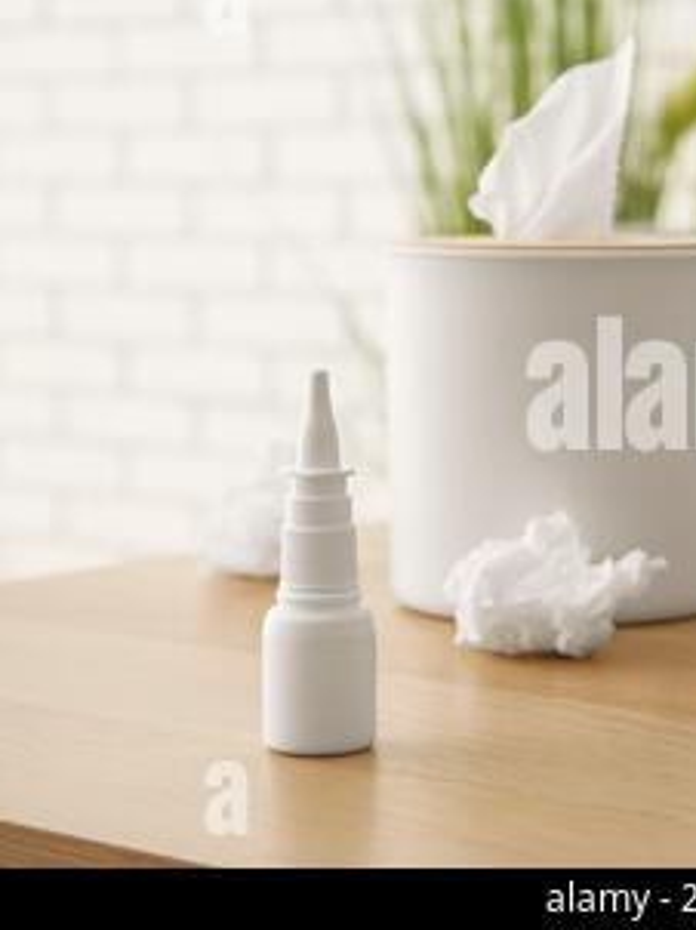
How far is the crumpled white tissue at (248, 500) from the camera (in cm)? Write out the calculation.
Opposite edges: (272, 439), (251, 577)
Actual size ≈ 4.9 cm
Apparent size = √((272 − 251)² + (577 − 439)²) = 140 px
Focal length ≈ 3280 px
Distance from the camera = focal length × actual size ÷ apparent size = 3280 × 4.9 ÷ 140 = 114.8 cm
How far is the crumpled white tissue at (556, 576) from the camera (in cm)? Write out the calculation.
Opposite edges: (457, 562), (666, 567)
Actual size ≈ 6.6 cm
Apparent size = √((666 − 457)² + (567 − 562)²) = 209 px
Distance from the camera = focal length × actual size ÷ apparent size = 3280 × 6.6 ÷ 209 = 103.6 cm
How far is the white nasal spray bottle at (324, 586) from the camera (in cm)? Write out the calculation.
Opposite edges: (320, 368), (317, 756)
Actual size ≈ 10.9 cm
Apparent size = √((320 − 317)² + (756 − 368)²) = 388 px
Distance from the camera = focal length × actual size ÷ apparent size = 3280 × 10.9 ÷ 388 = 92.1 cm
